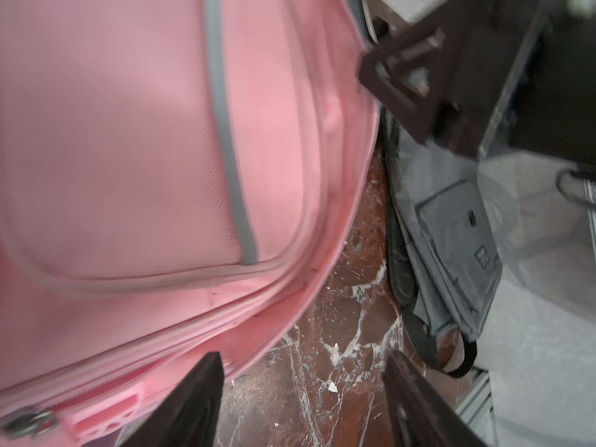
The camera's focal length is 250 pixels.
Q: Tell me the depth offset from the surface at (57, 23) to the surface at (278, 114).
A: 0.059 m.
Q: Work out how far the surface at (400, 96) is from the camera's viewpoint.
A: 0.145 m.
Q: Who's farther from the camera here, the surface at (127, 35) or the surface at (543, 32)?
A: The surface at (127, 35).
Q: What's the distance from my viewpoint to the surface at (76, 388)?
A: 0.114 m.
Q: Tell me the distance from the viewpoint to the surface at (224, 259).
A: 0.150 m.
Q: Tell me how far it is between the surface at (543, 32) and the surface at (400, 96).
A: 0.061 m.
